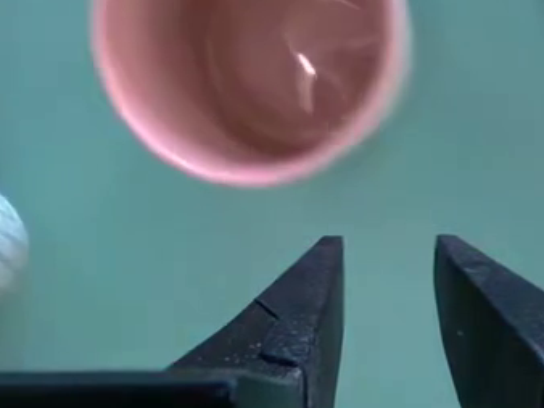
Prompt: I'm trying to aim at the pink-lined mug — tell me the sideways and up/down shift.
Options: 5.5 centimetres to the left / 3.0 centimetres up | 5.5 centimetres to the right / 3.0 centimetres down | 5.5 centimetres to the right / 3.0 centimetres up | 5.5 centimetres to the left / 3.0 centimetres down
Response: 5.5 centimetres to the left / 3.0 centimetres up

Prompt: What's the depth to the pink-lined mug?
Options: 5.2 centimetres | 50.3 centimetres | 23.6 centimetres | 11.1 centimetres
Response: 23.6 centimetres

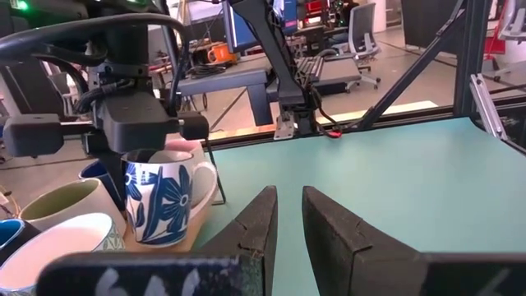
Prompt: I'm trying to aim at the dark blue mug at (19, 231) — tell me the sideways and up/down shift.
Options: 24.9 centimetres to the left / 10.5 centimetres up | 24.9 centimetres to the left / 10.5 centimetres down | 24.9 centimetres to the right / 10.5 centimetres down | 24.9 centimetres to the right / 10.5 centimetres up
Response: 24.9 centimetres to the left / 10.5 centimetres down

Prompt: What's the depth to the dark blue mug at (19, 231)?
Options: 13.1 centimetres | 25.5 centimetres
Response: 25.5 centimetres

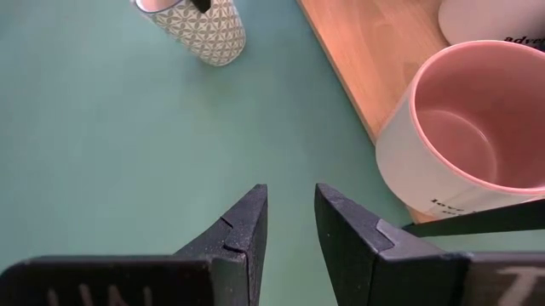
Prompt: I'm trying to aim at the wooden tray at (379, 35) — tell me the sideways and up/down shift.
Options: 10.6 centimetres to the right / 7.0 centimetres up | 10.6 centimetres to the left / 7.0 centimetres down | 10.6 centimetres to the right / 7.0 centimetres down | 10.6 centimetres to the left / 7.0 centimetres up
Response: 10.6 centimetres to the right / 7.0 centimetres up

Prompt: What's the depth to the wooden tray?
Options: 29.6 centimetres | 42.7 centimetres
Response: 29.6 centimetres

